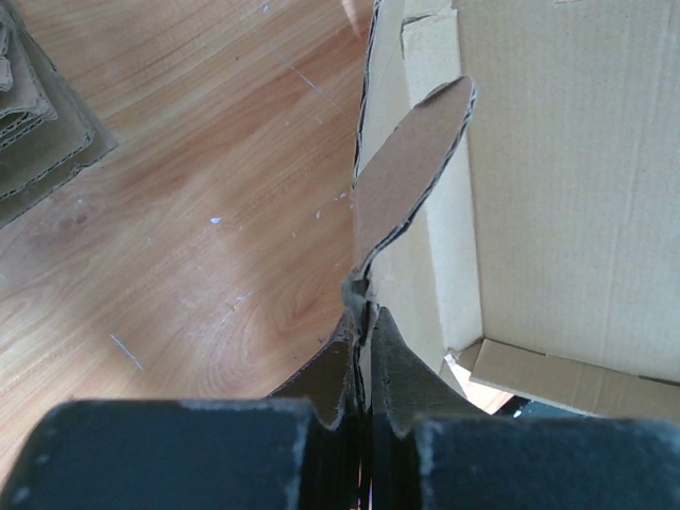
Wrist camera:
Which has the lower depth value, the spot at x=596, y=301 or the spot at x=142, y=141?
=> the spot at x=142, y=141
Determine the distance from the spot at x=142, y=141 to the spot at x=544, y=219.
=> about 184mm
In this picture, how far from the camera is the spot at x=411, y=327?
=> about 239mm
If I'm looking through this camera, how far away is the spot at x=544, y=219?
=> about 222mm
I want to know how far the spot at x=533, y=119 is from the camera.
=> about 201mm
distance from the spot at x=411, y=327 to the spot at x=596, y=301?
=> about 96mm
